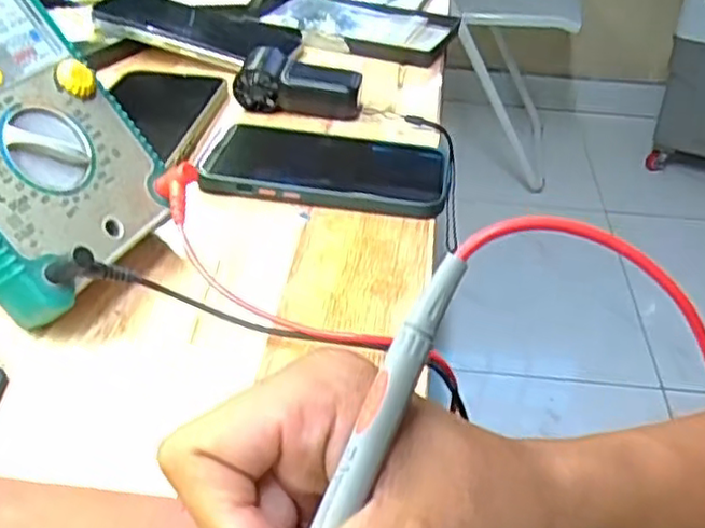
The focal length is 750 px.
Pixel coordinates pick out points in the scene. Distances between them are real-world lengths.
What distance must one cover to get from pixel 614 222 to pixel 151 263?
179.3cm

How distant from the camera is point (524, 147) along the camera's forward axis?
2.145m

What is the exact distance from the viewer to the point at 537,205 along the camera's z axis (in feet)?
6.764

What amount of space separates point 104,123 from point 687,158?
1.945m

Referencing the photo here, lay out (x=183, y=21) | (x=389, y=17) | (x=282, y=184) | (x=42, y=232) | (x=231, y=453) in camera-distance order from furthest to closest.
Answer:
1. (x=389, y=17)
2. (x=183, y=21)
3. (x=282, y=184)
4. (x=42, y=232)
5. (x=231, y=453)

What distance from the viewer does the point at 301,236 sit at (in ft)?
1.348

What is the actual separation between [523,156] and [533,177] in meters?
0.076

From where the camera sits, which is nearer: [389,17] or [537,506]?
[537,506]

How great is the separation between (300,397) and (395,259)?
21.0 centimetres

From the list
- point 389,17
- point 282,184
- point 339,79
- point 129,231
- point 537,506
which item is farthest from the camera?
point 389,17

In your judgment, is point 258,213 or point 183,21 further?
point 183,21

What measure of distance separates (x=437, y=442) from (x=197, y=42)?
48.5 cm

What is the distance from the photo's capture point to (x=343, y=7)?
0.697 metres

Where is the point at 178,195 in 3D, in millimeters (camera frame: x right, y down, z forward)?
(-85, -33, 364)

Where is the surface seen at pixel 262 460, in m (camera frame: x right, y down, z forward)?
(-0.023, 0.050, 0.190)

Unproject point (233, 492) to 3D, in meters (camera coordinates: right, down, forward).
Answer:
(-0.030, 0.057, 0.185)

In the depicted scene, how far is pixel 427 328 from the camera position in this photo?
0.191 meters

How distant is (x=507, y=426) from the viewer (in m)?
1.358

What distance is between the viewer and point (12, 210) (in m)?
0.316

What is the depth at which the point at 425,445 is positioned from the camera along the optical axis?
7.90 inches

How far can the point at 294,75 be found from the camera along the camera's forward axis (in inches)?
20.81

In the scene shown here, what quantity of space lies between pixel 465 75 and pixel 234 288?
2086 mm

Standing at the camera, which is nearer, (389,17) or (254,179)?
(254,179)
